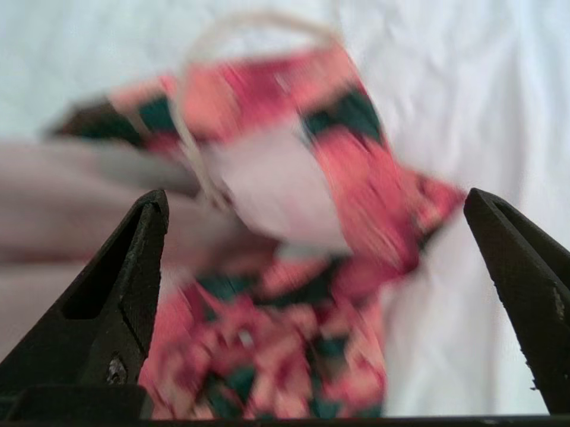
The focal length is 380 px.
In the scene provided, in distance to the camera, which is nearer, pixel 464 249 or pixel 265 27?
pixel 464 249

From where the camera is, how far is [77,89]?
0.455m

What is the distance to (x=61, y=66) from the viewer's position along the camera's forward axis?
0.461 meters

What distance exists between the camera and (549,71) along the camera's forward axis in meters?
0.335

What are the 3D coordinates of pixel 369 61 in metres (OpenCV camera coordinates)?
(0.085, -0.153, 0.383)

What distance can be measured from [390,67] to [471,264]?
0.677 ft

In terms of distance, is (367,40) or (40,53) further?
(40,53)

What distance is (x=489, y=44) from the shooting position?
0.353m

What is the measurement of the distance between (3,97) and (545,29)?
60.1cm

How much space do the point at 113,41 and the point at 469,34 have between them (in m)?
0.387

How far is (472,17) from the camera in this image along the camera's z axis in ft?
1.177

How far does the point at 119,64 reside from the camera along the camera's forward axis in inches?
17.48

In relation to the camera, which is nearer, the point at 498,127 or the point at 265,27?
the point at 498,127

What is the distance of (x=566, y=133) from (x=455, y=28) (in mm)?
140

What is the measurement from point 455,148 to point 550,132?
0.263 ft

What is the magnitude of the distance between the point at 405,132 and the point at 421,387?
24.7cm

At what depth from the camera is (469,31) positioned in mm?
359

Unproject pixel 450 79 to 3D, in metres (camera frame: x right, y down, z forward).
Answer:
(0.158, -0.128, 0.360)

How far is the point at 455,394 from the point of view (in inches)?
14.05

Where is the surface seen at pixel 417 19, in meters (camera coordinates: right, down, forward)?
(0.130, -0.190, 0.371)

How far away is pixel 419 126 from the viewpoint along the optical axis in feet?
1.191
